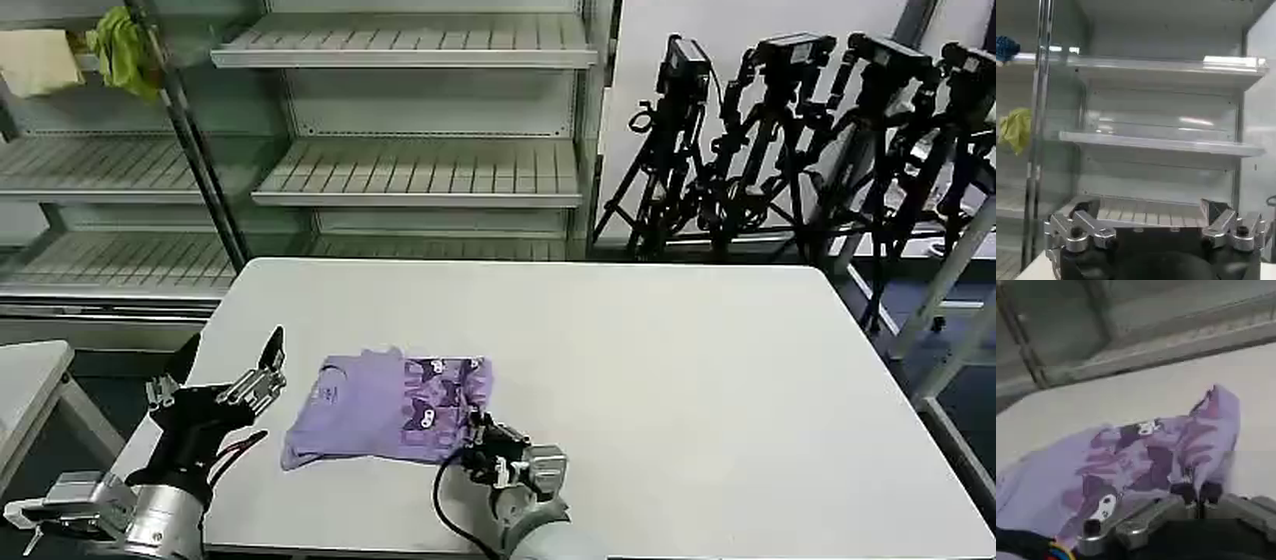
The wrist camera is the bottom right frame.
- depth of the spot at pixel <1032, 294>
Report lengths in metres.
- Approx. 1.134 m.
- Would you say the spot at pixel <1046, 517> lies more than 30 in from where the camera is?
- Nope.
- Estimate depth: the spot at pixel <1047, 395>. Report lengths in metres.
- Approx. 0.752 m.
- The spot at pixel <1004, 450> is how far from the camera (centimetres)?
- Approx. 54.0 cm.
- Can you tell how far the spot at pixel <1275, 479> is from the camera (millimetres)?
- Approx. 256 mm.
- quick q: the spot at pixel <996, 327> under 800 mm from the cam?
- Nope.
